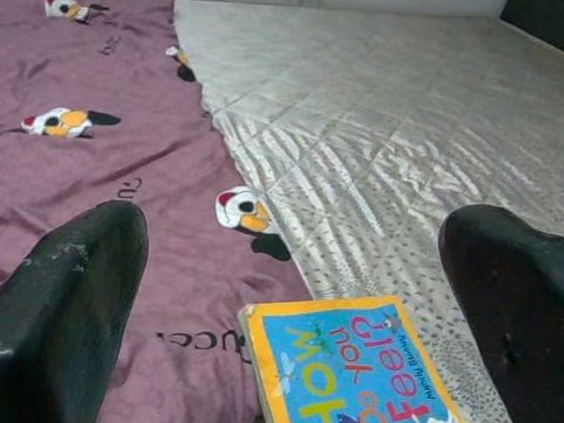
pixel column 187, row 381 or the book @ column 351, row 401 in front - pixel column 187, row 381
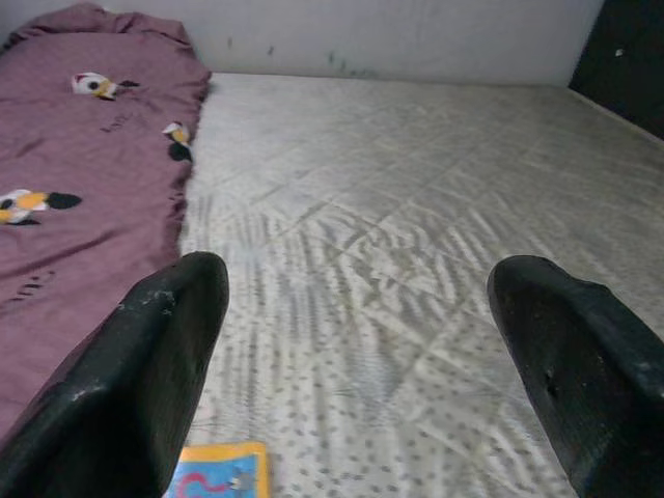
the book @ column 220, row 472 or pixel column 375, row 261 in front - the book @ column 220, row 472
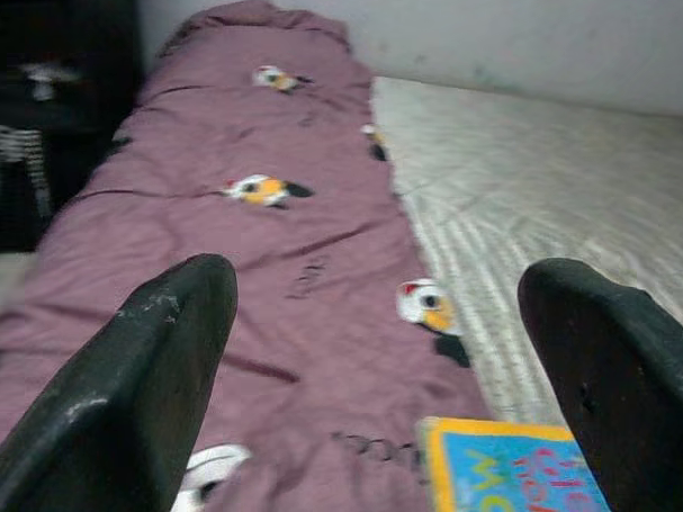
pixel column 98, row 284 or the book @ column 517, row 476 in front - the book @ column 517, row 476
